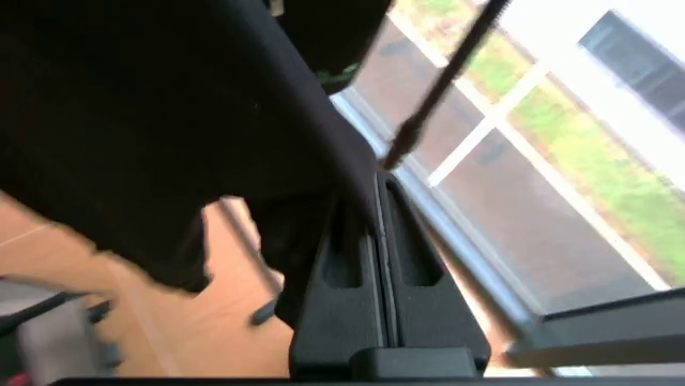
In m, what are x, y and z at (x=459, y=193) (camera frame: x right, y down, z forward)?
(0.452, -0.020, 1.367)

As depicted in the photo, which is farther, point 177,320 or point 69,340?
point 177,320

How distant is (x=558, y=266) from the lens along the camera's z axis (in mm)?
1166

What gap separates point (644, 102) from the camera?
30.87 inches

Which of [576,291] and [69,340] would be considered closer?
[69,340]

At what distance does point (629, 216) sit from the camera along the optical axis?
36.33 inches

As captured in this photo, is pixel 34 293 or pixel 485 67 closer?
pixel 34 293

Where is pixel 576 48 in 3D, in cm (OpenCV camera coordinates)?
(55.6, -36.1, 82.6)

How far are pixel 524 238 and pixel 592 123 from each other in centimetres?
47.4

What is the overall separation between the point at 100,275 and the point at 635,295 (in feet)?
5.02

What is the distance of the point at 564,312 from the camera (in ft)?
4.03

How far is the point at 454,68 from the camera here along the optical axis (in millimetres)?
373

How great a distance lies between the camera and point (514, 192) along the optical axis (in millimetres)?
1180

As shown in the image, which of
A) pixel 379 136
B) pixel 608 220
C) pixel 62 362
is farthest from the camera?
pixel 379 136

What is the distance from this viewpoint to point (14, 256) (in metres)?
0.91

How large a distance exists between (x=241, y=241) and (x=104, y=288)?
394 millimetres

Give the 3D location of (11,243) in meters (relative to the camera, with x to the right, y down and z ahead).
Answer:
(-0.904, 0.119, 0.924)

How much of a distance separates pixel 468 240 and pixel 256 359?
902 mm

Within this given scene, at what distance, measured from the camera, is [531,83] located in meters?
0.95

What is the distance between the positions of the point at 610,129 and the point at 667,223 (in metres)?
0.27

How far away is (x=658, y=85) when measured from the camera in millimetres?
751

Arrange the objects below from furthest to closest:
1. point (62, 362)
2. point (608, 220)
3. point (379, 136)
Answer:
point (379, 136) > point (608, 220) > point (62, 362)

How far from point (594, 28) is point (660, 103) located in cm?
22.0
